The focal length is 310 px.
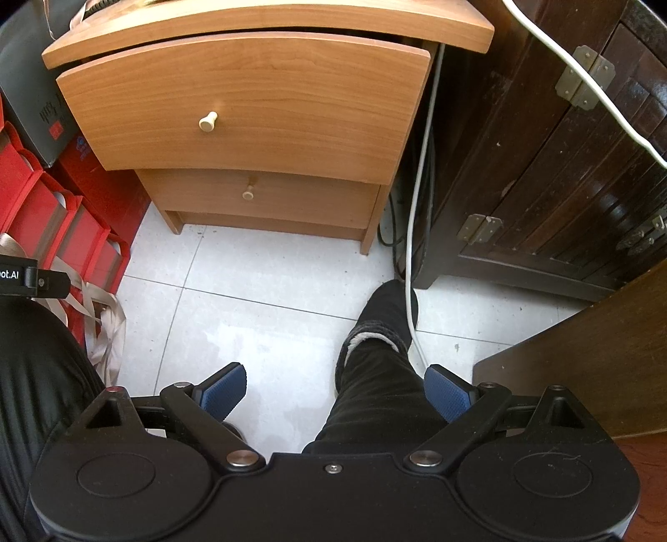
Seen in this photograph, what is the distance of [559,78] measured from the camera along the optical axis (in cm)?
16.1

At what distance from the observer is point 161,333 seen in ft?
1.698

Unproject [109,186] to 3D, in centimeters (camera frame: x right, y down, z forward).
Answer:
(-42.5, -20.2, 44.1)

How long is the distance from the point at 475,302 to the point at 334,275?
0.955 ft

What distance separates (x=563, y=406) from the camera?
2.82 inches

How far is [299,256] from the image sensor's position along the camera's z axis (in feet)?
1.934

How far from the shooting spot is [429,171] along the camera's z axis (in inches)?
15.26

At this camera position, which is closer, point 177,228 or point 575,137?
point 575,137

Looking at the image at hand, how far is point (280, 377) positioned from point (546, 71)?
0.547m

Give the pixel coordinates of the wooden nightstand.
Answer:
(267, 25)

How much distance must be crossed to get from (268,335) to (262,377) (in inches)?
2.91

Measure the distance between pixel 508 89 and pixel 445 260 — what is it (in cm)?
30.3

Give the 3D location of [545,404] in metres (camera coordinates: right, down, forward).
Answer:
(0.060, 0.032, 0.072)

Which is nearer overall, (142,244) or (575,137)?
(575,137)

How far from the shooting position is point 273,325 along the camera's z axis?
540mm

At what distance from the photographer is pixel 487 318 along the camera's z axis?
57.8cm

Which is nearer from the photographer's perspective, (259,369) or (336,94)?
(336,94)

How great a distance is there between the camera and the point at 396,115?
0.239 meters
